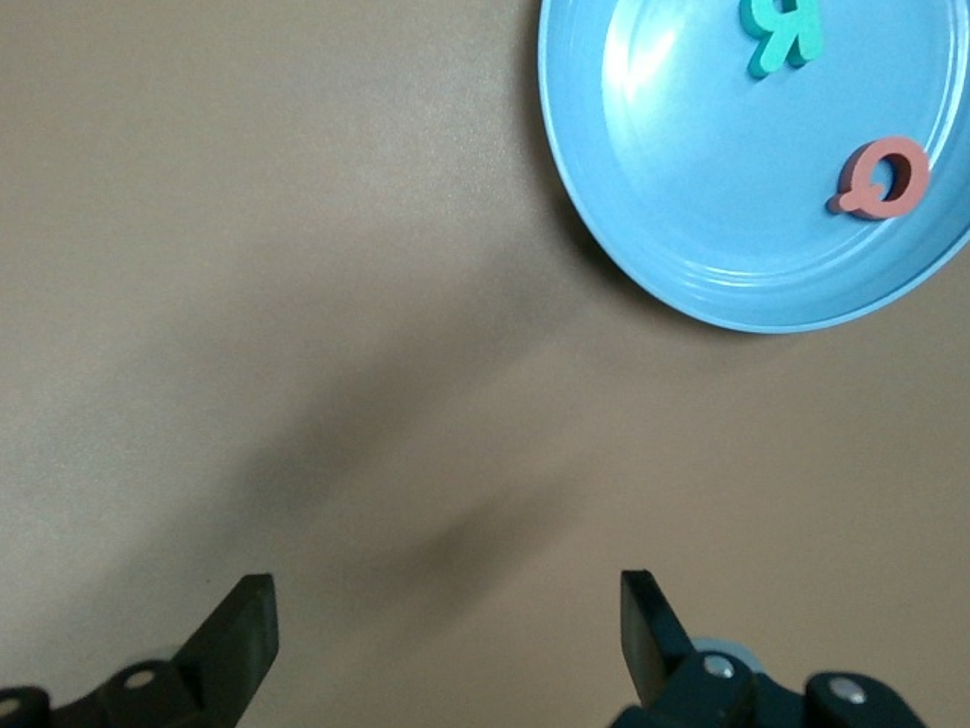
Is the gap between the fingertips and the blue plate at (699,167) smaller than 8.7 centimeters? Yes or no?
No
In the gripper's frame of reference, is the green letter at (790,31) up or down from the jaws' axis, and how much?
The up/down move of the end effector in its own frame that lines it up with the green letter at (790,31) is 7.0 inches up.
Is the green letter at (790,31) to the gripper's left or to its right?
Horizontally, the green letter at (790,31) is offset from the gripper to the right.
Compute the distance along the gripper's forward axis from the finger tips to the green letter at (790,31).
Projected onto the approach axis, the distance from the fingertips to the green letter at (790,31) comes to 2.9 inches.
